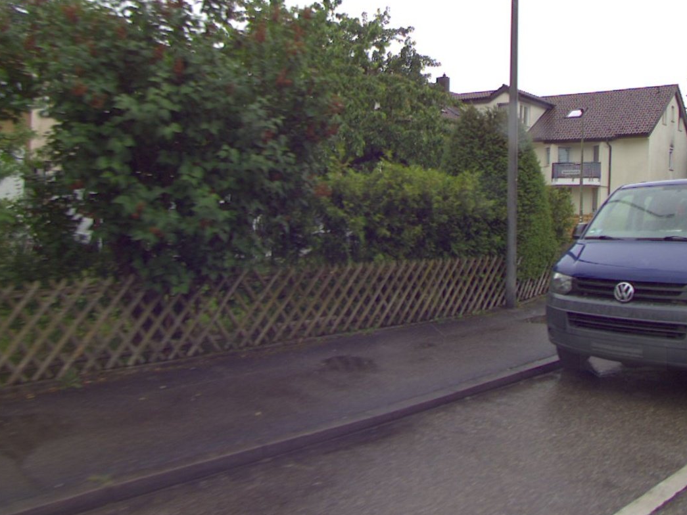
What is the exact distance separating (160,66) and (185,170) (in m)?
1.35

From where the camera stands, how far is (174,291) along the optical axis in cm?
572

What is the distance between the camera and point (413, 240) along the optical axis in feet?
28.8

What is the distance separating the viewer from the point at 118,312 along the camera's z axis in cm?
671

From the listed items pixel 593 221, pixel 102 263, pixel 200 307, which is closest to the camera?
pixel 102 263

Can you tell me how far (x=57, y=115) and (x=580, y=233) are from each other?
527 cm

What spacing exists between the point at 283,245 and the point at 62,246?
257 centimetres

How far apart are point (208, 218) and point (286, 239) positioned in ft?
7.89

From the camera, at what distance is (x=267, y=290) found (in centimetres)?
731

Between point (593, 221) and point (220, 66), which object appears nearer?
point (220, 66)

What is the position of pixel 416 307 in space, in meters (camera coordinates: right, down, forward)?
(1.05, 0.68, 9.45)

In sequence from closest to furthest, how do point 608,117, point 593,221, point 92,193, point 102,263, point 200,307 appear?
point 92,193, point 102,263, point 593,221, point 200,307, point 608,117

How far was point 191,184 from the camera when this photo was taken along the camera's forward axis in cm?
571

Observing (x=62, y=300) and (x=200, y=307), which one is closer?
(x=62, y=300)

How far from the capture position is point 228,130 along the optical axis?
20.6 ft

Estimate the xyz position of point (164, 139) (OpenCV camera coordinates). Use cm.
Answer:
(-159, -101, 574)

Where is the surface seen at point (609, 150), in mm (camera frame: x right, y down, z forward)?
(16271, -6350, 39731)

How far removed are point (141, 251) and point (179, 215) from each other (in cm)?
106

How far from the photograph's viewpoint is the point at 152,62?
256 inches

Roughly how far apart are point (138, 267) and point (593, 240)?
448 cm

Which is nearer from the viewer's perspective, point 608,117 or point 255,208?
point 255,208

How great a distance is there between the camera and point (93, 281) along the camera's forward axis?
20.1 ft

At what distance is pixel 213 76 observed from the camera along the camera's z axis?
21.0ft
